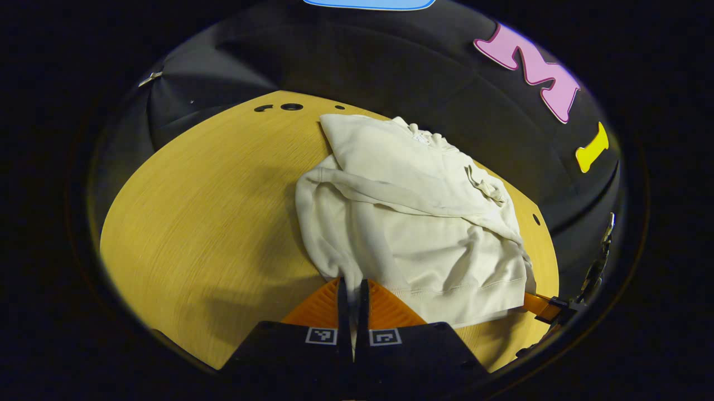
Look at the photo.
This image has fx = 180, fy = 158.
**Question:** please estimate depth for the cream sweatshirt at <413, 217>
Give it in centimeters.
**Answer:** 20.2 cm

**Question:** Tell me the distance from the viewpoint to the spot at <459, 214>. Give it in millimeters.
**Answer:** 221 mm

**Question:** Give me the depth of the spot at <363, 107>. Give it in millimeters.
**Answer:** 426 mm

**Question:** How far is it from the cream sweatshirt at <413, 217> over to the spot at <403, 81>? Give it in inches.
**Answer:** 14.1 in

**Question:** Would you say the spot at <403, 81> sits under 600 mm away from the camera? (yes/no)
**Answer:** Yes

